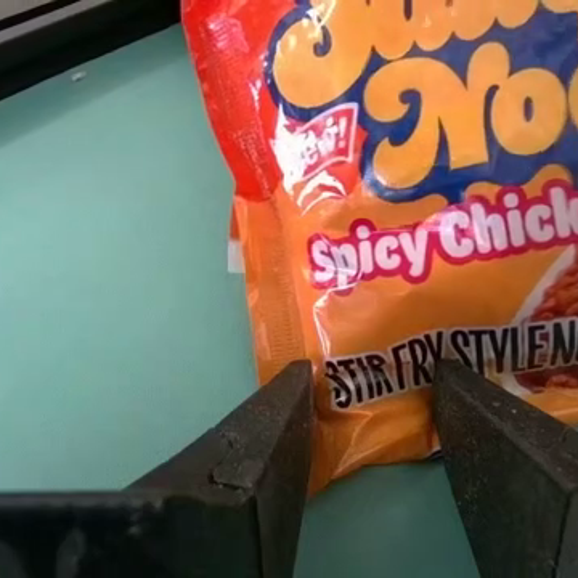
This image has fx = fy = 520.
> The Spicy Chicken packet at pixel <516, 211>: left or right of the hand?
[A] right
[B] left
A
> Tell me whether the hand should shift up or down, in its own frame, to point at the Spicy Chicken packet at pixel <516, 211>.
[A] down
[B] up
B
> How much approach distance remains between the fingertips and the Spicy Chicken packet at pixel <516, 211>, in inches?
0.5 inches
